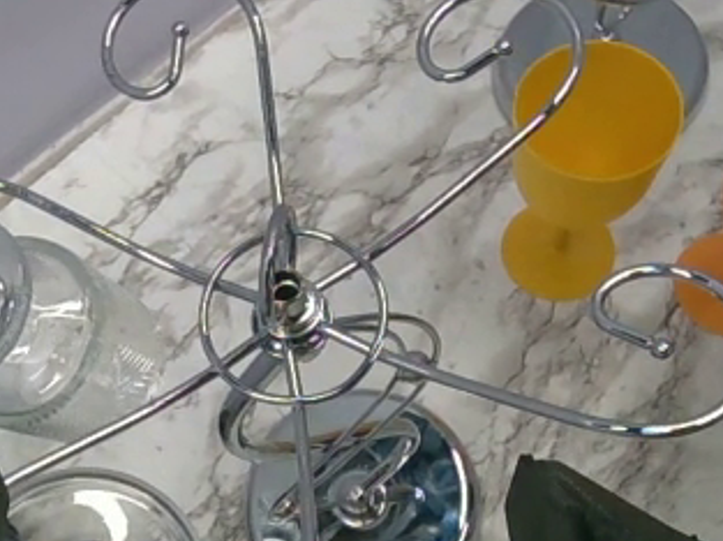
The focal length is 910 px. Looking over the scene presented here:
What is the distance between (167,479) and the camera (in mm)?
577

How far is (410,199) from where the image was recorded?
65.5 centimetres

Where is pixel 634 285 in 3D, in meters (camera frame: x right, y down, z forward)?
(0.180, 0.011, 0.615)

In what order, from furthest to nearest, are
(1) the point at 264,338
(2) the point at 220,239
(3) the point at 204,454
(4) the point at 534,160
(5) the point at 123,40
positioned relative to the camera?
(5) the point at 123,40
(2) the point at 220,239
(3) the point at 204,454
(4) the point at 534,160
(1) the point at 264,338

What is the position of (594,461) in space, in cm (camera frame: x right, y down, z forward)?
(14.5, 11.9, 56.7)

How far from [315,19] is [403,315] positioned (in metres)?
0.27

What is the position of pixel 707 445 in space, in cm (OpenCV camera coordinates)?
(21.4, 10.9, 56.6)

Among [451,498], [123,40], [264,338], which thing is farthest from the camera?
[123,40]

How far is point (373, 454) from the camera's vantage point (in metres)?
0.55

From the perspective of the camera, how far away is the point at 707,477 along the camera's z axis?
55.8 centimetres

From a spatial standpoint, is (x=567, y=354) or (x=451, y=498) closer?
(x=451, y=498)

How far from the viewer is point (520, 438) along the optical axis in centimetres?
57.5

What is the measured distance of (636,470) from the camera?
0.56m

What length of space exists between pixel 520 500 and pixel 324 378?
0.45 metres

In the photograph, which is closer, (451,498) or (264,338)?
(264,338)

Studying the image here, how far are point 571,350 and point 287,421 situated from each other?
7.52 inches

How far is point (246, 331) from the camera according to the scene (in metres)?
0.62

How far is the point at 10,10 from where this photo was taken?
1.972 feet

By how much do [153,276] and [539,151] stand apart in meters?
0.28

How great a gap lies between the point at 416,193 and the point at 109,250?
22.5 centimetres

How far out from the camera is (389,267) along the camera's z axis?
0.63 metres

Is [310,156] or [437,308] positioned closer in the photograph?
[437,308]

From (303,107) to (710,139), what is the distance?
0.950 ft
